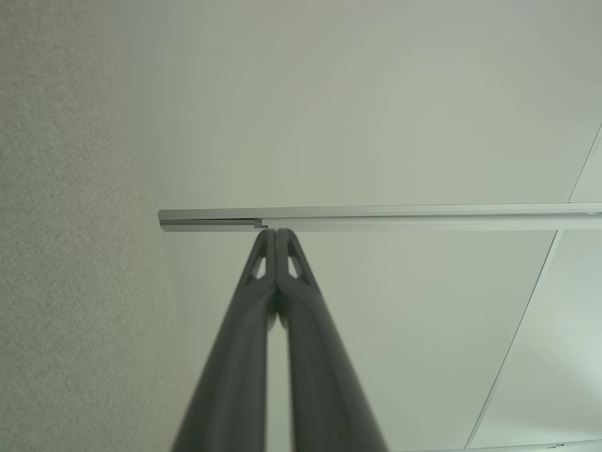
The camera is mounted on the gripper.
Question: Which object, pixel [534, 107] or pixel [452, 247], has more distance to the camera?
Answer: pixel [452, 247]

Question: Camera distance of pixel [501, 274]?
Answer: roughly 30.6 inches

Question: At what distance from the camera does pixel [566, 127] appear?
Answer: roughly 24.6 inches

Question: Pixel [259, 52] — depth?
Answer: roughly 23.0 inches

Question: How far would I have to move to get from pixel [343, 89] to pixel [534, 107] in a straight line?
Answer: roughly 14.8 inches

Question: distance from camera to pixel [343, 89]?
Answer: roughly 23.6 inches

Question: Calculate the distance from pixel [501, 274] to pixel [86, 181].
Answer: roughly 34.2 inches

